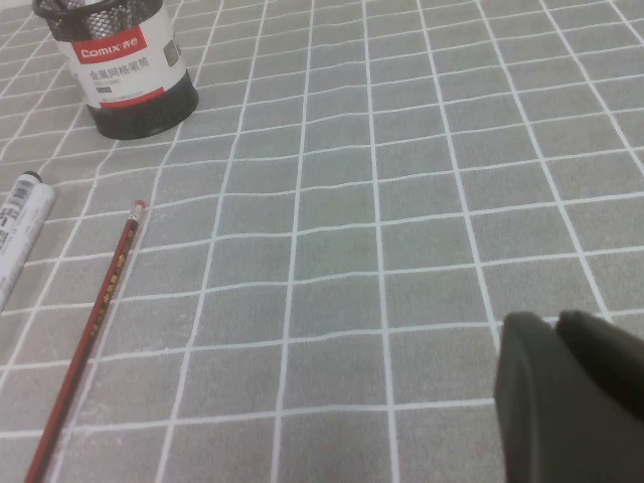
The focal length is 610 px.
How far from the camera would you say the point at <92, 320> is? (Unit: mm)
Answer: ~315 millimeters.
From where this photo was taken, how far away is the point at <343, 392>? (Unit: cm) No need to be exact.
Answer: ~26 centimeters.
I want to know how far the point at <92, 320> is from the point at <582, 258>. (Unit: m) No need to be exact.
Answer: ~0.24 meters.
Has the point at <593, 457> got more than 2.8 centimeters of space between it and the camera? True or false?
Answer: True.
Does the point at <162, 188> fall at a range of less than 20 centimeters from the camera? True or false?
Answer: False.
